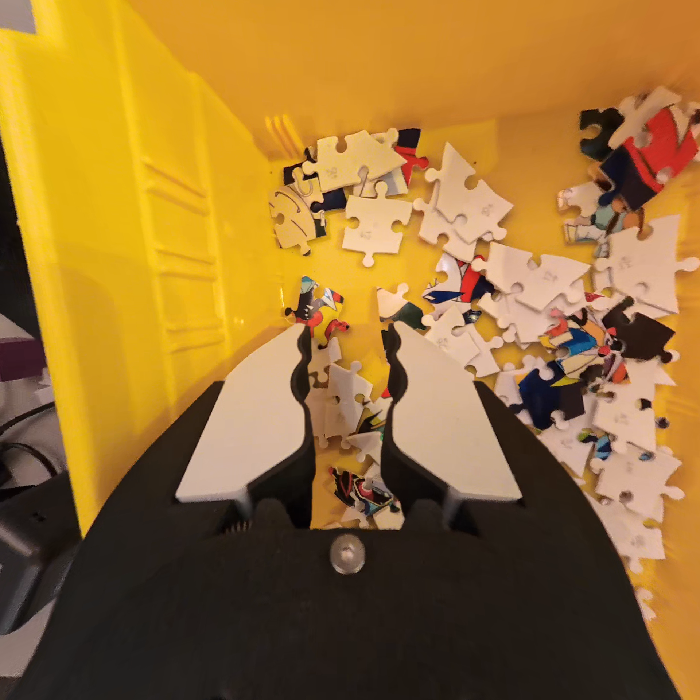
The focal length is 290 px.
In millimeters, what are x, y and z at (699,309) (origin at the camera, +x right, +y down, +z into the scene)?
(143, -16, 120)

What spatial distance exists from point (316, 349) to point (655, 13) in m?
0.171

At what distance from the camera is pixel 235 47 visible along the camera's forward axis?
0.313ft

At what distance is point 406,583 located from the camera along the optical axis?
1.80 inches

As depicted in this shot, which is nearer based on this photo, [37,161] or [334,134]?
[37,161]

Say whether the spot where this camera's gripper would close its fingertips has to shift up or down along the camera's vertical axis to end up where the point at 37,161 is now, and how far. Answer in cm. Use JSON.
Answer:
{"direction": "up", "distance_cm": 2.9}

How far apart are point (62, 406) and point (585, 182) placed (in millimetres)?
199

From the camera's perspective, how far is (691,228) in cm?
11.9

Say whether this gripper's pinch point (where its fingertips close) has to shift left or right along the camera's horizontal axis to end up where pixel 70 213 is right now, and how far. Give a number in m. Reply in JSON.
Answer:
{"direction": "left", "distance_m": 0.065}

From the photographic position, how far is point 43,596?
0.581 ft

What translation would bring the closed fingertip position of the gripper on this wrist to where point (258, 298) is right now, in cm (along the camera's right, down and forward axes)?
(-4.4, -1.4, -0.4)

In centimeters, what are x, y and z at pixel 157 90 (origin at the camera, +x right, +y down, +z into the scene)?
(-5.8, -7.8, 8.9)

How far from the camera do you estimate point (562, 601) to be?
4.4 cm

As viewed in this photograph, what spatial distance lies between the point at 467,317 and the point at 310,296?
0.079m

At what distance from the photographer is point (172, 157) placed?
0.094 metres

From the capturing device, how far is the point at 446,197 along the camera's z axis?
13.5 cm

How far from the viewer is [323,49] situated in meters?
0.098

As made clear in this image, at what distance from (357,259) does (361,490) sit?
0.415 ft

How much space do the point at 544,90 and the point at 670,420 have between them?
0.153 meters

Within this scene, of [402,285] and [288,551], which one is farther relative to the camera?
[402,285]

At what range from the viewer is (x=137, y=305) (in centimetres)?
8.4

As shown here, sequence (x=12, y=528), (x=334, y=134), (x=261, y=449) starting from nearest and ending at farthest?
(x=261, y=449), (x=334, y=134), (x=12, y=528)

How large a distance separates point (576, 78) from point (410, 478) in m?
0.160

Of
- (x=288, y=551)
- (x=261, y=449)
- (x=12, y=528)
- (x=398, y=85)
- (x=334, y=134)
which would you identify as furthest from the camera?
(x=12, y=528)

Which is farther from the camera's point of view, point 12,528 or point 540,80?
point 12,528

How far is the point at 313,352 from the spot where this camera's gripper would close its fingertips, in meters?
0.027

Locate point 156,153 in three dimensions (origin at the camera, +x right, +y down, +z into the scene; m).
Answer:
(-0.058, -0.059, 0.089)
